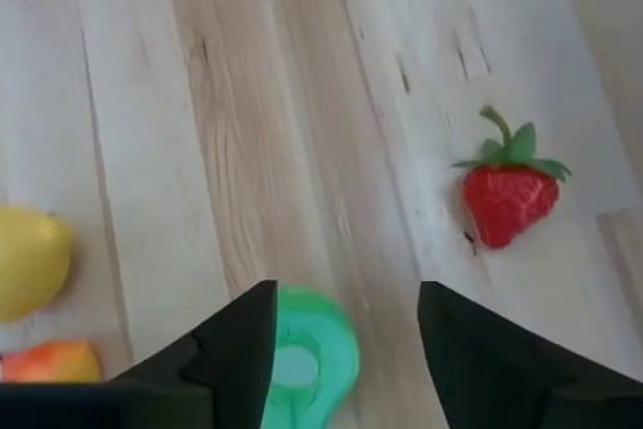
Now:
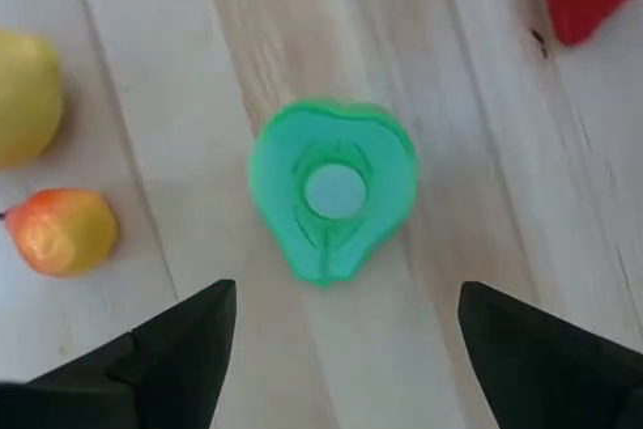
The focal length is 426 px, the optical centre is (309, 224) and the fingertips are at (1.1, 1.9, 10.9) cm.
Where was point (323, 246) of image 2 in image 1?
[291, 413]
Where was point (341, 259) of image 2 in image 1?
[308, 421]
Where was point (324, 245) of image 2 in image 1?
[292, 412]
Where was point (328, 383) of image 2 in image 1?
out of view
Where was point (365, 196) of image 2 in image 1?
[319, 372]
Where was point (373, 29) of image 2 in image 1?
[336, 223]
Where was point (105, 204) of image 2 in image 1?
[93, 355]
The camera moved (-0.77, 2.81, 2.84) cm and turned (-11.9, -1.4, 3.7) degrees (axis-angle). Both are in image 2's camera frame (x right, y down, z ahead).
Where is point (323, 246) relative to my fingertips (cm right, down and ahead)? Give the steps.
In image 1: (291, 413)
Lens distortion: small
Without the rotation = (291, 413) rotated by (11.9, 1.4, -3.7) degrees = (311, 315)
Disparity in y = 315 − 246 = 69 px
Pixels from centre = 315 − 224 = 91 px
Depth = (focal length × move down − pixels from centre × move ahead) / disparity = (426 × 2.81 − 91 × 2.84) / 69 = (1197.06 − 258.44) / 69 = 938.62 / 69 = 13.6 cm
Right of the camera = (x − centre x) × depth / focal length = (323 − 309) × 13.6 / 426 = 0.4 cm
Down from the camera = (y − centre y) × depth / focal length = (246 − 224) × 13.6 / 426 = 0.7 cm
Offset = (right, down, depth) − fingertips = (0.4, 0.7, 13.6) − (1.1, 1.9, 10.9) = (-0.7, -1.2, 2.7) cm
Between the fingers? no
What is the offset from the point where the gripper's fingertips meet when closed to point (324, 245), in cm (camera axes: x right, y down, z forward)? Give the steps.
In image 1: (292, 412)
Lens distortion: small
Without the rotation = (292, 412) rotated by (11.9, 1.4, -3.7) degrees = (312, 314)
Disparity in y = 314 − 245 = 69 px
Pixels from centre = 314 − 224 = 90 px
Depth = (focal length × move down − pixels from centre × move ahead) / disparity = (426 × 2.81 − 90 × 2.84) / 69 = (1197.06 − 255.6) / 69 = 941.46 / 69 = 13.6 cm
Right of the camera = (x − centre x) × depth / focal length = (324 − 309) × 13.6 / 426 = 0.5 cm
Down from the camera = (y − centre y) × depth / focal length = (245 − 224) × 13.6 / 426 = 0.7 cm
Offset = (right, down, depth) − fingertips = (0.5, 0.7, 13.6) − (1.1, 1.9, 10.9) = (-0.6, -1.2, 2.7) cm
Between the fingers? no
